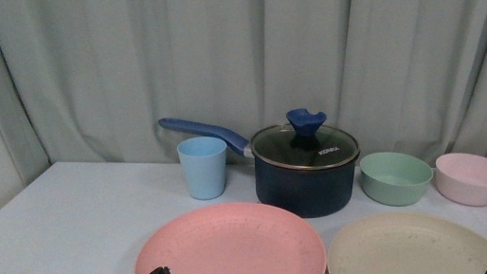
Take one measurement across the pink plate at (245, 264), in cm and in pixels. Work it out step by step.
Physical size ≈ 22.1 cm
Edge pixels: (135, 269), (325, 269)
Size in pixels = 325 - 135 = 190 px
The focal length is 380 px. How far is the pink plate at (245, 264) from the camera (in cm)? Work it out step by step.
Depth = focal length · physical size / size in pixels = 380 · 22.1 / 190 = 44.2 cm
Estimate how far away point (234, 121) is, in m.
0.653
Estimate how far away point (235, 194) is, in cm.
63.2
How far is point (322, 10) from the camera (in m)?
0.550
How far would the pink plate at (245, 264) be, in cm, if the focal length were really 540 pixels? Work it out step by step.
Depth = focal length · physical size / size in pixels = 540 · 22.1 / 190 = 62.8 cm
